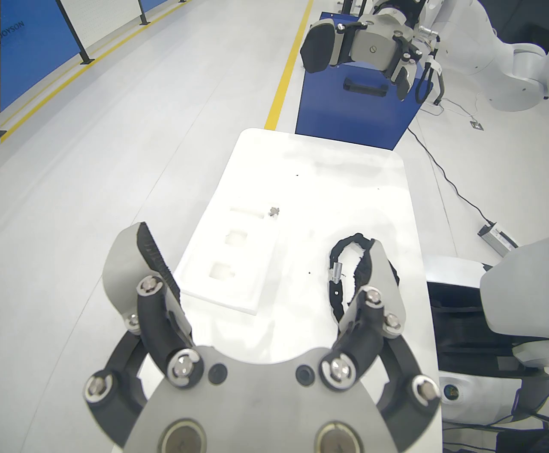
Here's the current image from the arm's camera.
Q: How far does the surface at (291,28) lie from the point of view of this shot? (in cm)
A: Approximately 290.1 cm.
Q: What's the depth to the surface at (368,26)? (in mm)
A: Approximately 237 mm.
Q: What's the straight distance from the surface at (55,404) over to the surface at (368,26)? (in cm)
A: Approximately 154.4 cm.
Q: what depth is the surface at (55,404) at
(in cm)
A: Approximately 77.4 cm.
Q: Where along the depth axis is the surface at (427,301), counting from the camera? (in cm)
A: Approximately 46.8 cm.
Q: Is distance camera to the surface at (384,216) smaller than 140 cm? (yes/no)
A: Yes.
